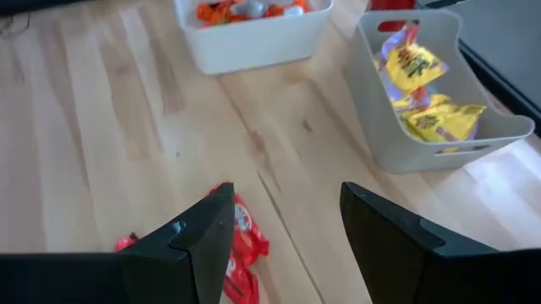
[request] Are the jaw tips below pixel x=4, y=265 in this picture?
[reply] No
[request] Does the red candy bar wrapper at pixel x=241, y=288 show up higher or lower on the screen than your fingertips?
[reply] Lower
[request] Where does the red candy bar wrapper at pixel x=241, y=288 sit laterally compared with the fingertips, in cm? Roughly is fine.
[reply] Left by 4 cm
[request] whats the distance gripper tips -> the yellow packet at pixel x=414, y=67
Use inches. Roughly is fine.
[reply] Approximately 12 in
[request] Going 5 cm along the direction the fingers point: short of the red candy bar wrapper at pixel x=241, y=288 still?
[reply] Yes
